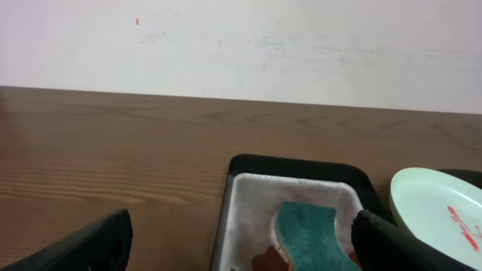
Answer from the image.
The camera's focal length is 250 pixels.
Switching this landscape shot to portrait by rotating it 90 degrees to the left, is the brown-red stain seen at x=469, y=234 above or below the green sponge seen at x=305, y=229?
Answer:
Above.
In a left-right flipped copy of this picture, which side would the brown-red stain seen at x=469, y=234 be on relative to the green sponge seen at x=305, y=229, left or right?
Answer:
Left.
